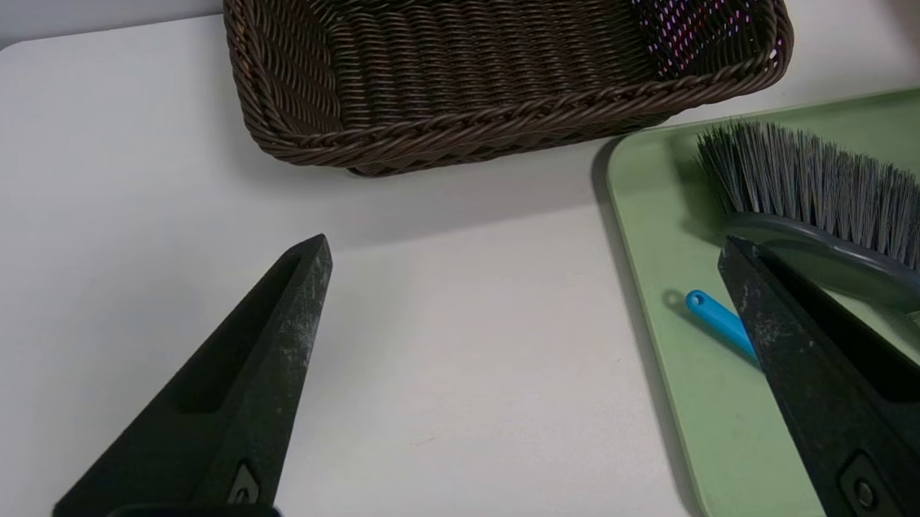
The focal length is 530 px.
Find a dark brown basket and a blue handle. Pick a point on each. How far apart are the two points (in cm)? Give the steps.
Dark brown basket: at (495, 61), depth ≈ 38.4 cm
Blue handle: at (719, 321), depth ≈ 31.7 cm
Gap in the image plane ≈ 22.8 cm
Depth gap = 38.4 - 31.7 = 6.7 cm
Straight-line distance = √(gap in the image plane² + depth gap²) = √(22.8² + 6.7²) = 23.8 cm
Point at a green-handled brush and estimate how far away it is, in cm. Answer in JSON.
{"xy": [829, 208], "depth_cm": 31.3}
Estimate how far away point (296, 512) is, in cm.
30.1
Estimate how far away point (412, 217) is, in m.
0.358
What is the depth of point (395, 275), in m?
0.345
